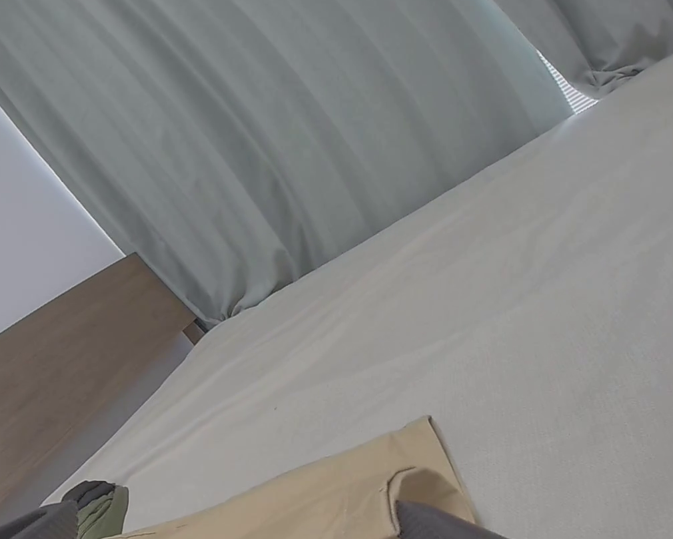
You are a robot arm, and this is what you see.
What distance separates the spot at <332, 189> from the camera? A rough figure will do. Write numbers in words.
Forty-two inches
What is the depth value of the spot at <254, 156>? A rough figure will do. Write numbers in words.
Forty-two inches
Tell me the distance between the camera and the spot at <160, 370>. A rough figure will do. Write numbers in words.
Forty-three inches
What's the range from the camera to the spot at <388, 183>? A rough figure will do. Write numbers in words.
Forty inches
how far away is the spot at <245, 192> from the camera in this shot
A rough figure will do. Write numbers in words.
Forty-three inches
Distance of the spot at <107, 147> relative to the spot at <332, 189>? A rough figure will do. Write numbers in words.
Thirty-four inches
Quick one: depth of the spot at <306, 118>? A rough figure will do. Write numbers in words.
Thirty-eight inches
